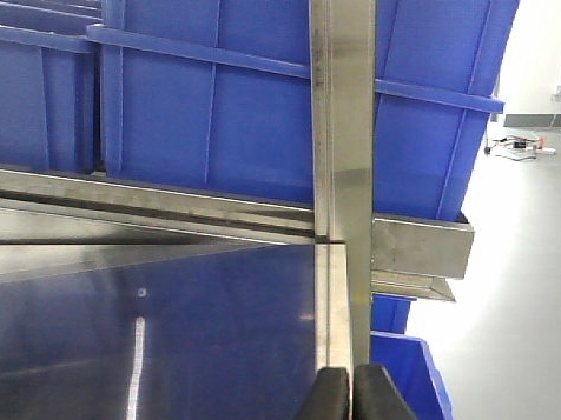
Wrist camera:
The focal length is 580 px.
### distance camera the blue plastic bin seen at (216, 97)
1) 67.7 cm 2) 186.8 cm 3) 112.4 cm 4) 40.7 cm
1) 67.7 cm

